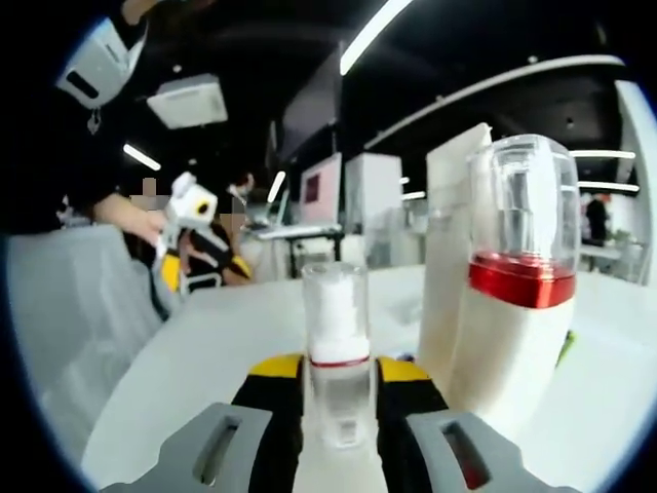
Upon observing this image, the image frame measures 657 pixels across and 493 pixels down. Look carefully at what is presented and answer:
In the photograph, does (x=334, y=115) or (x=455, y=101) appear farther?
(x=455, y=101)

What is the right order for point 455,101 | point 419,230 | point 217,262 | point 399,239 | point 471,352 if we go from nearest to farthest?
point 471,352 < point 217,262 < point 455,101 < point 419,230 < point 399,239

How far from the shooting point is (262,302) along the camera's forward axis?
1.304 ft

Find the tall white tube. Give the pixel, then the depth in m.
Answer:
[452, 236], 0.097 m

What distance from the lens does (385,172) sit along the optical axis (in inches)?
180.06

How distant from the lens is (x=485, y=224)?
0.072 m

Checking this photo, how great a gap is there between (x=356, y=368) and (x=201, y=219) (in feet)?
1.096

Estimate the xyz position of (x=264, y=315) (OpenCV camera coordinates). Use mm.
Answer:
(-127, 95, 333)

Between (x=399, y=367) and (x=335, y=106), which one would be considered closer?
(x=399, y=367)

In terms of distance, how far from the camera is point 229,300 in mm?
404

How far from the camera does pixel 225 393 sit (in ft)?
0.482

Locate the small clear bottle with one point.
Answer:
(336, 354)

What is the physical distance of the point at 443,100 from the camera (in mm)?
2209

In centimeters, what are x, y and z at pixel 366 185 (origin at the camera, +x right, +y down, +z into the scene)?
(53.4, -153.9, 445.0)

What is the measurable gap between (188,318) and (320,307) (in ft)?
1.114

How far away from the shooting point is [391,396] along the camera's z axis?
2.71 inches

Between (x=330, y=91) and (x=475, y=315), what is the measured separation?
70.6 cm

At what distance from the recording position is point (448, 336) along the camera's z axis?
0.304ft

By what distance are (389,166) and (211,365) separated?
5.089m
